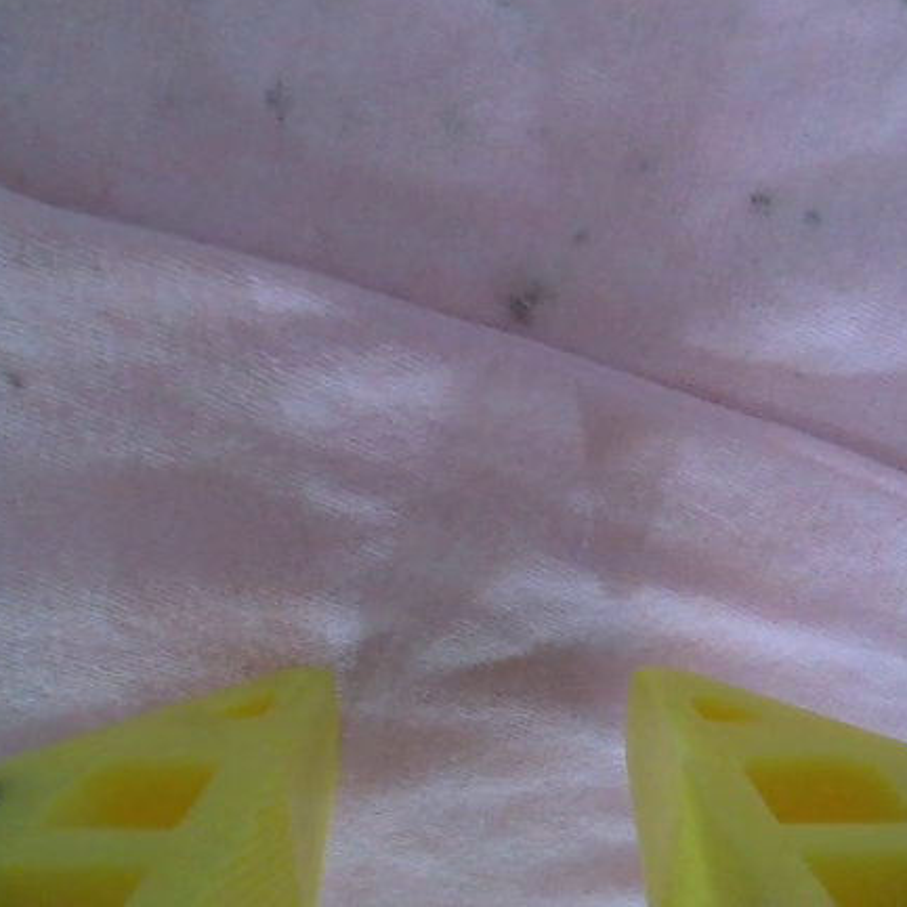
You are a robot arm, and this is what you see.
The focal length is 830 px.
- How far off is the pink cloth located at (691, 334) from the fingertips in each gripper direction? Reply in plain English.
- 2.5 cm to the right, 3.7 cm up and 2.3 cm forward, relative to the hand.
